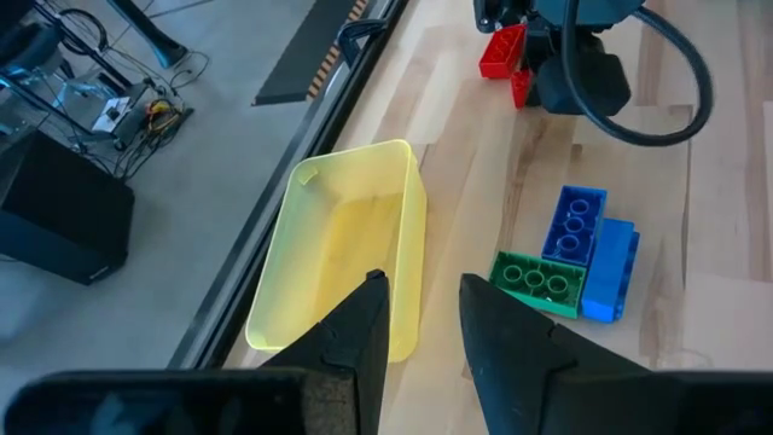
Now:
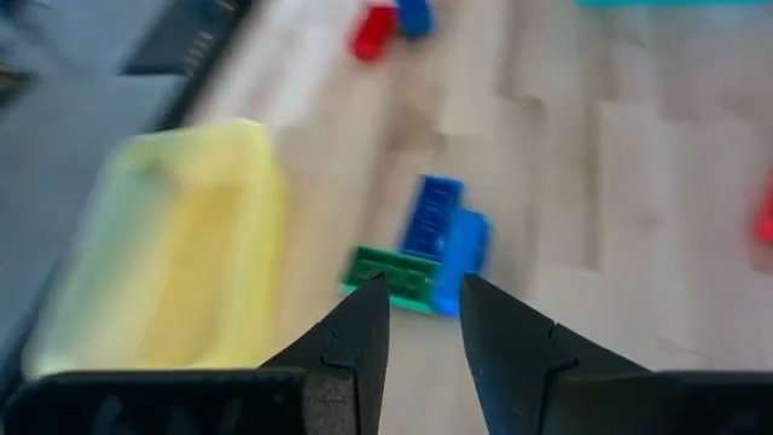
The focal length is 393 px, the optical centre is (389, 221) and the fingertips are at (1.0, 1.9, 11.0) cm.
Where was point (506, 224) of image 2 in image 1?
[656, 232]
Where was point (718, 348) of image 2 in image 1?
out of view
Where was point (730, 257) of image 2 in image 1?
out of view
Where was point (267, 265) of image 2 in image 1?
[418, 267]
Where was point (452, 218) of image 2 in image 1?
[595, 226]
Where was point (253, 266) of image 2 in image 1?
[410, 267]
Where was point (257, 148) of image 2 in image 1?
[407, 163]
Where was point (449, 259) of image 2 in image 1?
[595, 266]
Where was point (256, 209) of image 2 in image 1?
[413, 217]
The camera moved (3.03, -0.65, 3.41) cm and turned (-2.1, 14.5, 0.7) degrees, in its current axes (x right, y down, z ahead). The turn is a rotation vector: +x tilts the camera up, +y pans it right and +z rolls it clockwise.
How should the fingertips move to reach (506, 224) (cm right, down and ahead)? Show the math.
In image 1: (656, 232)
Lens distortion: small, but the parallax is too slight for a reliable depth
Depth ≈ 28.8 cm
Right of the camera = (x - centre x) × depth / focal length = (506 - 389) × 28.8 / 393 = 8.6 cm
Down from the camera = (y - centre y) × depth / focal length = (224 - 221) × 28.8 / 393 = 0.2 cm
Offset = (right, down, depth) - fingertips = (8.6, 0.2, 28.8) - (1.0, 1.9, 11.0) = (7.6, -1.7, 17.8) cm
If I closed now, would that point be between the fingertips? no
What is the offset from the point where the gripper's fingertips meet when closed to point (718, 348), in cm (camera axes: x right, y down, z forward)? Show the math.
In image 1: out of view, so can't triangulate
Depth ≈ 22.4 cm
Right of the camera ≈ 19.0 cm
Down from the camera ≈ 7.4 cm
Offset = (right, down, depth) - fingertips = (19.0, 7.4, 22.4) - (1.0, 1.9, 11.0) = (18.0, 5.5, 11.4) cm
If I closed now, would that point be between the fingertips? no
